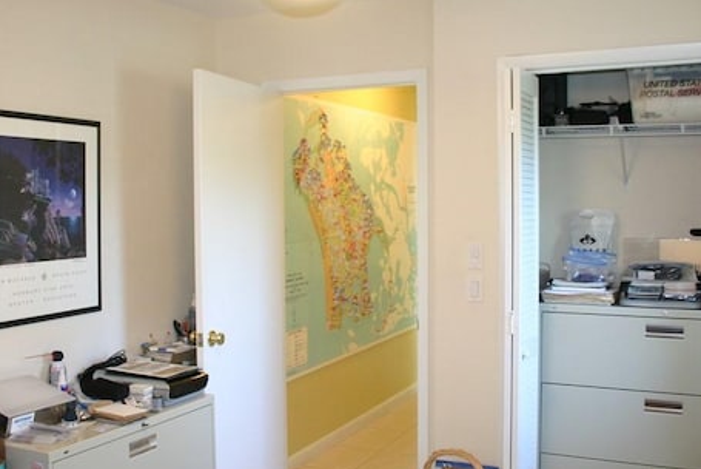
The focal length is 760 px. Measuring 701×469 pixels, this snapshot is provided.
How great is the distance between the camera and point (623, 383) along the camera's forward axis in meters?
3.40

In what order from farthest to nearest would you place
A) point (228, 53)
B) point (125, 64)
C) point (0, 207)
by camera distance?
point (228, 53) → point (125, 64) → point (0, 207)

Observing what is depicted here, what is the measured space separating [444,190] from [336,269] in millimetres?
1439

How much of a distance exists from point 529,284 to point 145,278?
1693 mm

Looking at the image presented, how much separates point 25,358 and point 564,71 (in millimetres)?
2401

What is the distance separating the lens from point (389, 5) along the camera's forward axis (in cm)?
352

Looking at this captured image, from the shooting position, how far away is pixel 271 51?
3.77m

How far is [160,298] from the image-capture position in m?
3.48

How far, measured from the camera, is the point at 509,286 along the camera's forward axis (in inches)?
122

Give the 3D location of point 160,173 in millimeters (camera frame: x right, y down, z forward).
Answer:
(-878, -282, 3482)

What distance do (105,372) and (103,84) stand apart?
1.20 meters

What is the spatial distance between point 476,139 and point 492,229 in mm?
391

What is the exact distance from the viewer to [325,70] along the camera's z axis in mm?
3661

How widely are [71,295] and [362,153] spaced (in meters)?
2.37

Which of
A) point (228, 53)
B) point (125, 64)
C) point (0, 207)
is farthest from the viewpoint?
point (228, 53)

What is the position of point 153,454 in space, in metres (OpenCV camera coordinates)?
(-0.74, 0.82, 2.83)

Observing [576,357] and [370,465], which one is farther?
[370,465]

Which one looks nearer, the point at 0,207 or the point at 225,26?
the point at 0,207

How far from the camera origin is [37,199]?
2821 millimetres

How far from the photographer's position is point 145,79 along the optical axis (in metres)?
3.39

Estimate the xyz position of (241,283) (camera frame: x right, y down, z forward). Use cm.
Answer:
(-50, 22, 347)

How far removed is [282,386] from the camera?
12.7 ft

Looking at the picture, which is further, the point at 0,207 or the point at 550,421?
the point at 550,421
